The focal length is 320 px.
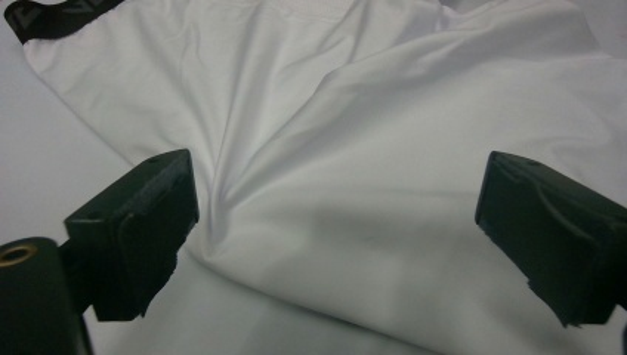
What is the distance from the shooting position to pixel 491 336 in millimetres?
107

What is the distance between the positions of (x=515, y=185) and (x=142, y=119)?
0.189 m

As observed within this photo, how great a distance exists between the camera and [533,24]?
19.7cm

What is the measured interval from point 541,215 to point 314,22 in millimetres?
199

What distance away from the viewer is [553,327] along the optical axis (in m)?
0.106

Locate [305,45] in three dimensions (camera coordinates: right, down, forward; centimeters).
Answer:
(-0.6, -8.7, 21.1)

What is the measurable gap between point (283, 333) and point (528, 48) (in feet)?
0.662

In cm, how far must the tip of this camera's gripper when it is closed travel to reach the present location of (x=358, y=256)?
3.4

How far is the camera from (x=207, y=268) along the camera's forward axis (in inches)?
5.21

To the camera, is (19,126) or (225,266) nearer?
(225,266)

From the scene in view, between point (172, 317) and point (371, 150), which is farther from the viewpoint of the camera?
point (371, 150)

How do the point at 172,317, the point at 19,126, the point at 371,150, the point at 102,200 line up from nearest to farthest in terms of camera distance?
1. the point at 102,200
2. the point at 172,317
3. the point at 371,150
4. the point at 19,126

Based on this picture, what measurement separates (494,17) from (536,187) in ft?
0.597

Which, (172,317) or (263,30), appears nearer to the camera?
(172,317)

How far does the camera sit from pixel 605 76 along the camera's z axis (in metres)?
0.166

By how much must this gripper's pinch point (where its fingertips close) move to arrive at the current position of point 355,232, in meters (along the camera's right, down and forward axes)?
(0.008, 0.021, 0.022)

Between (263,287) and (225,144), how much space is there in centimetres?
7.9

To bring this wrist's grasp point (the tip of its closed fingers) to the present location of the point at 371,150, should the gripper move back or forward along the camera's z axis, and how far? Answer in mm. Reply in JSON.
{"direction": "forward", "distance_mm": 45}

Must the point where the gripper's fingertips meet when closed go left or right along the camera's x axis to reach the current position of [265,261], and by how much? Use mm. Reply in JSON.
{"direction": "left", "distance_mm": 30}

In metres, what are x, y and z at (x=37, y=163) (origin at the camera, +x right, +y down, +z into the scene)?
(-0.154, -0.008, 0.178)

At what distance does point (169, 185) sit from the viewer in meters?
0.084

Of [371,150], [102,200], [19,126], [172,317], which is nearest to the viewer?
[102,200]

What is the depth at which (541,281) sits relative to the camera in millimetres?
70

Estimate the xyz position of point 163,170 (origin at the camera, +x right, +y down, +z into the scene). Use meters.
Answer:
(-0.039, -0.002, 0.083)

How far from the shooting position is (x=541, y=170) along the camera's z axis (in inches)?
3.10

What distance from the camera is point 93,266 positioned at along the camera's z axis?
0.061 metres

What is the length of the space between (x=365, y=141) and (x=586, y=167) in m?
0.096
